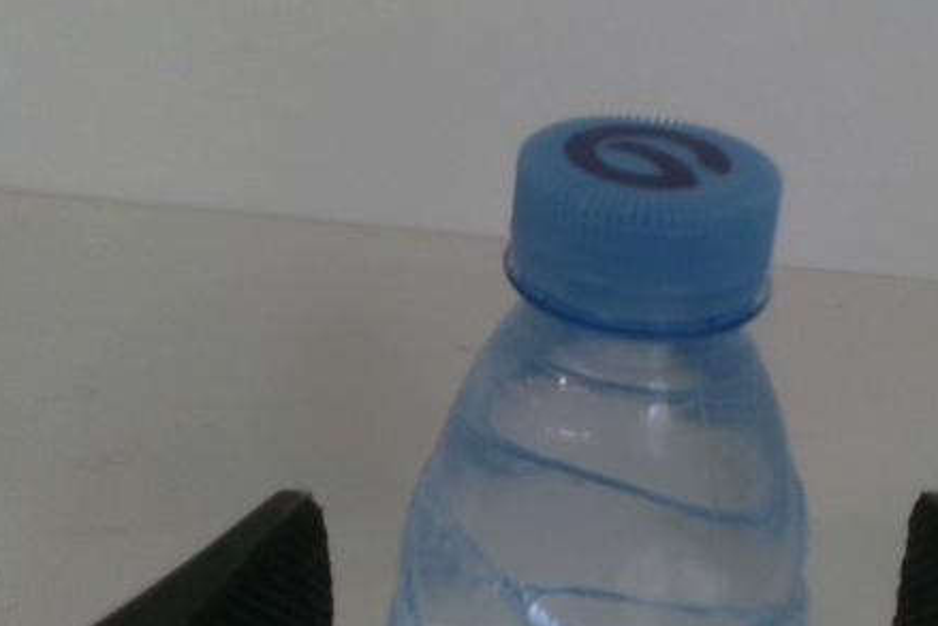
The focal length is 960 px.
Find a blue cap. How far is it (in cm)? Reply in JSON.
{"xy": [646, 193], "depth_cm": 42.7}
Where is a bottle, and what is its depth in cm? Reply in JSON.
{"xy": [595, 436], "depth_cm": 32.9}
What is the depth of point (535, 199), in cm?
43.4
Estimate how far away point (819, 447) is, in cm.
33.2
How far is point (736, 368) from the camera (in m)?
0.371
